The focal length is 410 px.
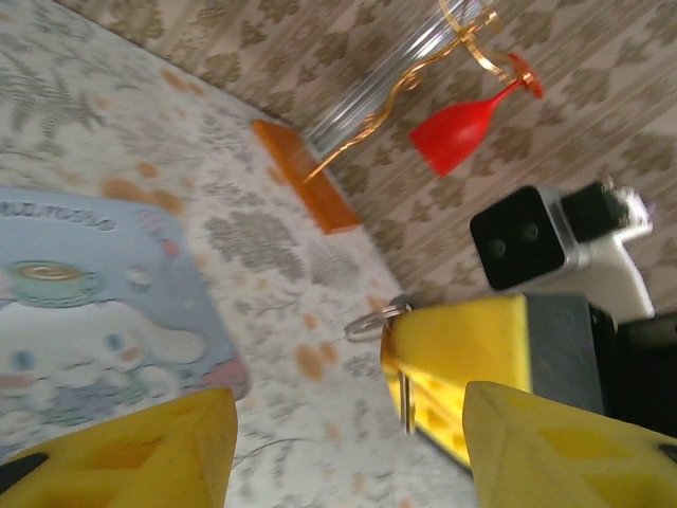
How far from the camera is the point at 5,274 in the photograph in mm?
159

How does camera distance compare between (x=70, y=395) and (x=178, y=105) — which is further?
(x=178, y=105)

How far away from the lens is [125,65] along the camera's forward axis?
0.466m

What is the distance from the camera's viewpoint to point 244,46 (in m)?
0.609

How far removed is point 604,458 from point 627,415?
8.7 cm

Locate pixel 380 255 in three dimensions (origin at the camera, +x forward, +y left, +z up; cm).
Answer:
(74.9, -6.9, -0.2)

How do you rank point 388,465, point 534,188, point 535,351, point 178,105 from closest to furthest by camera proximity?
point 535,351 → point 534,188 → point 388,465 → point 178,105

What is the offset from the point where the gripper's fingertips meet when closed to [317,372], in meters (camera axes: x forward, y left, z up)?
(0.309, 0.026, -0.080)

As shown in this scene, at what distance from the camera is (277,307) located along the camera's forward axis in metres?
0.416

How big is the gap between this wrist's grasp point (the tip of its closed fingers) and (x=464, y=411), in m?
0.026

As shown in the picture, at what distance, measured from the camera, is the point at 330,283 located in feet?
1.762

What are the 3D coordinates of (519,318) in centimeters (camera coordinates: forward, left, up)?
(11.4, -4.9, -1.8)

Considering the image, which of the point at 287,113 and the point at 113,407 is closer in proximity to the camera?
the point at 113,407

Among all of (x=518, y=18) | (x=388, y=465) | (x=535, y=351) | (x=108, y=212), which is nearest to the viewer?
(x=535, y=351)

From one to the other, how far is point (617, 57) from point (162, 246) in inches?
28.50

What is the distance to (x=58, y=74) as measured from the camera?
36.8cm

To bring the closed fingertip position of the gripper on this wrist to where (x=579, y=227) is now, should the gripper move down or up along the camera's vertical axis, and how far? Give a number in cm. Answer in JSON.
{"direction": "up", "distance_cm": 4.6}

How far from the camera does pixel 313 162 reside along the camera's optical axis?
0.715 meters

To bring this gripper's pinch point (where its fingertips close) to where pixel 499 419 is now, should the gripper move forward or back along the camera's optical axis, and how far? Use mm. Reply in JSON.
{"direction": "back", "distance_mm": 21}

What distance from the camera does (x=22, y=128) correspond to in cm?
30.3

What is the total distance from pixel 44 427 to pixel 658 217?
0.730 meters

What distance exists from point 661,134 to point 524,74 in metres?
0.247

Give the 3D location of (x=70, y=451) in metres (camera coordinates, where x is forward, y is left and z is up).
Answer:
(0.066, 0.044, -0.032)

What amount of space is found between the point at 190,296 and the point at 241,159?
361mm

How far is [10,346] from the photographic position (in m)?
0.146

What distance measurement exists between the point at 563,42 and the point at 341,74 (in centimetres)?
37.7

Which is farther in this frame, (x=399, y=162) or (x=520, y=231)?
(x=399, y=162)
